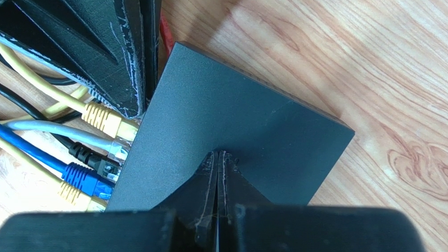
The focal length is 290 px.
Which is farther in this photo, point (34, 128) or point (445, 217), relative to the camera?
point (34, 128)

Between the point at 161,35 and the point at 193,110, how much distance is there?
0.055 meters

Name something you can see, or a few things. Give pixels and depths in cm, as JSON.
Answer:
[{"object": "yellow plug", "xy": [103, 119], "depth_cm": 17.3}, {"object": "blue plug", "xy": [80, 179], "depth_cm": 18.1}]

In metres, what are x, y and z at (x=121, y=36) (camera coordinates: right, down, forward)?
(-0.041, -0.036, 0.114)

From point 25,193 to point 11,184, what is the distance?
0.041 ft

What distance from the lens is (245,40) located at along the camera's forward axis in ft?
0.538

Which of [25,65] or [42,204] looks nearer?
[25,65]

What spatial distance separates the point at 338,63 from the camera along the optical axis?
16.0 cm

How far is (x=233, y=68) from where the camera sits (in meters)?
0.141

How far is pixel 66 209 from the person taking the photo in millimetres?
215

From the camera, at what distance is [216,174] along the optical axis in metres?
0.115

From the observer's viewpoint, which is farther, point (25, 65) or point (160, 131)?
point (25, 65)

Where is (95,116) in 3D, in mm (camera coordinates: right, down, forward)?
(-79, -6, 175)

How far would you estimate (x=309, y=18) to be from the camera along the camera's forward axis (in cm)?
15.6

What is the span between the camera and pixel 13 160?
21.1 centimetres

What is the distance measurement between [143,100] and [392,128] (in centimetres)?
13.8

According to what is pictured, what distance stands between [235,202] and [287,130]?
68mm

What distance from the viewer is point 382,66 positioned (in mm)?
157
